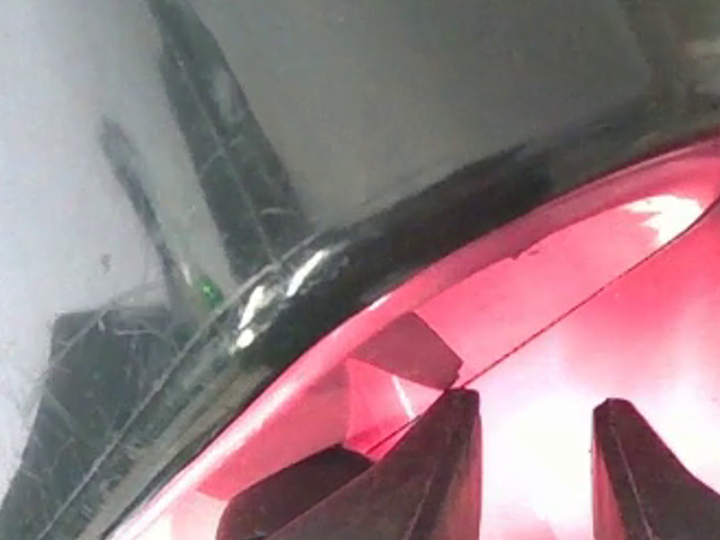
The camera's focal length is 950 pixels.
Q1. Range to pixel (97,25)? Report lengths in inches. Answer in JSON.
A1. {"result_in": 4.0}

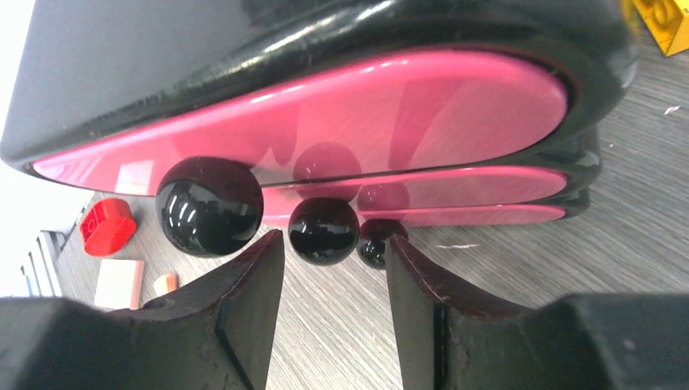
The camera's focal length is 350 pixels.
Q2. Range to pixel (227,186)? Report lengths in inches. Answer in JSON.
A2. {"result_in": 3.5}

